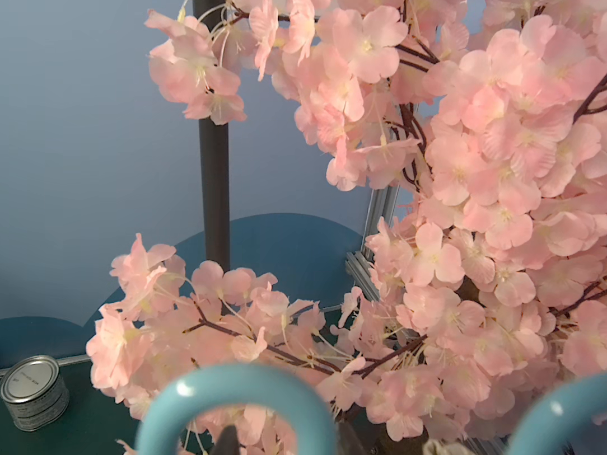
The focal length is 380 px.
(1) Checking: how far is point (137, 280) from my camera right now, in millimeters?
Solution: About 232 millimeters from the camera.
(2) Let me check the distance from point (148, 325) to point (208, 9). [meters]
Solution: 0.190 meters
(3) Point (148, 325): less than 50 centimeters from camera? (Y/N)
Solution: Y.
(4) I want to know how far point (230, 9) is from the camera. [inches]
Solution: Roughly 9.3 inches from the viewpoint.
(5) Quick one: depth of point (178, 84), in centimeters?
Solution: About 21.1 centimeters from the camera.
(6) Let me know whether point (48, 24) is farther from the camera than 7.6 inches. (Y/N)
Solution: Y.
